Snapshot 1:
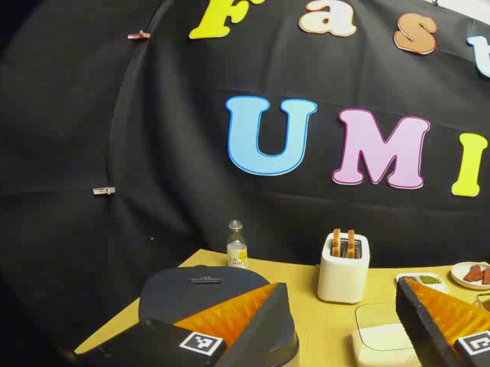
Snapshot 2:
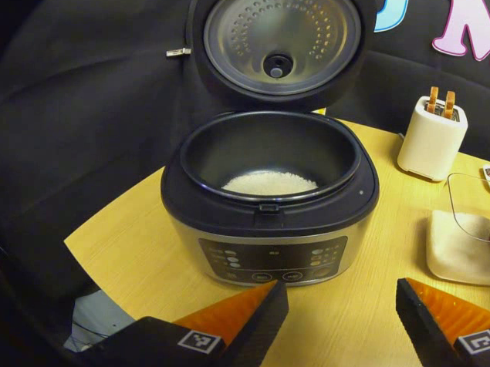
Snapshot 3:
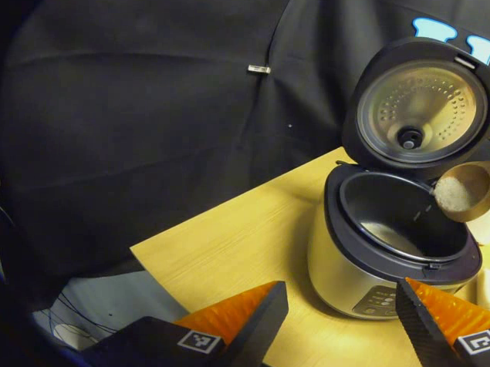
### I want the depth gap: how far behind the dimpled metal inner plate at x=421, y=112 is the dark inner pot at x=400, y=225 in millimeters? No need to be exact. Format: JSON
{"estimate_mm": 89}

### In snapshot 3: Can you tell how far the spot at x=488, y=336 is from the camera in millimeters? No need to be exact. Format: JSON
{"estimate_mm": 38}

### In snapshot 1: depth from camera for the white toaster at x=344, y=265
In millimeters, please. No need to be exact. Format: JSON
{"estimate_mm": 523}

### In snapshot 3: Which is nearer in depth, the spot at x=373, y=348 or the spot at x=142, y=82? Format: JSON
{"estimate": "spot at x=373, y=348"}

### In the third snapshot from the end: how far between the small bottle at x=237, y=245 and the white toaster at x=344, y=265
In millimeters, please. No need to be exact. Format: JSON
{"estimate_mm": 316}

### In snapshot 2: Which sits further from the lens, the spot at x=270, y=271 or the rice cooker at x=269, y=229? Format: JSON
{"estimate": "spot at x=270, y=271"}

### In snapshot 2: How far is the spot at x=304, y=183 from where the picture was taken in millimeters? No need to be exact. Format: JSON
{"estimate_mm": 361}

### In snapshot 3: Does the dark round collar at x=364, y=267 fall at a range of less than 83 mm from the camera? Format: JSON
{"estimate": false}

